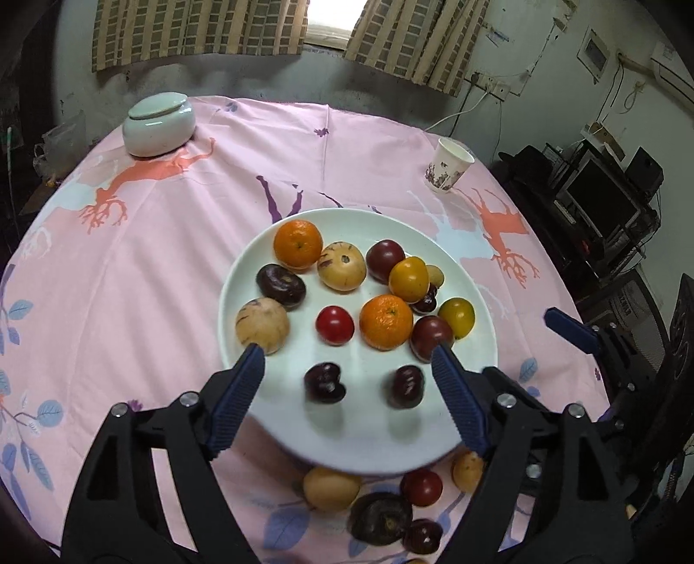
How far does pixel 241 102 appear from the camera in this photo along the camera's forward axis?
18.97 inches

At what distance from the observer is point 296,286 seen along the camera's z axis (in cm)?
21.9

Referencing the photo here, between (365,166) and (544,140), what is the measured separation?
134.2cm

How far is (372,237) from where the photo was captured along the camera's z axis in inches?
11.60

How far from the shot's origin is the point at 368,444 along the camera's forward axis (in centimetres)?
17.3

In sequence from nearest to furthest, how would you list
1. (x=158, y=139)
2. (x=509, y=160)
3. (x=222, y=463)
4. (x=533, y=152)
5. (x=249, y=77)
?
(x=222, y=463)
(x=158, y=139)
(x=249, y=77)
(x=533, y=152)
(x=509, y=160)

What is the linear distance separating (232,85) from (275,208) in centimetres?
90.2

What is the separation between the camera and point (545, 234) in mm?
856

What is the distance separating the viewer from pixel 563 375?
260 mm

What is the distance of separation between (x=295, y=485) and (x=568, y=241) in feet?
3.69

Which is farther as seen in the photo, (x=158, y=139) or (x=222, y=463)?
(x=158, y=139)

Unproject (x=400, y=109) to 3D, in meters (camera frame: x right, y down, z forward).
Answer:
(0.225, -0.708, 0.962)

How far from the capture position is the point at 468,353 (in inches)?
9.56

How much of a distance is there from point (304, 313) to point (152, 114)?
38.6cm

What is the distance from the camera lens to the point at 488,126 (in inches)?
39.86

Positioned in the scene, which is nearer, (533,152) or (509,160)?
(533,152)

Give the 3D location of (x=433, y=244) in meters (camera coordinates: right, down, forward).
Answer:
(0.100, -0.036, 0.295)
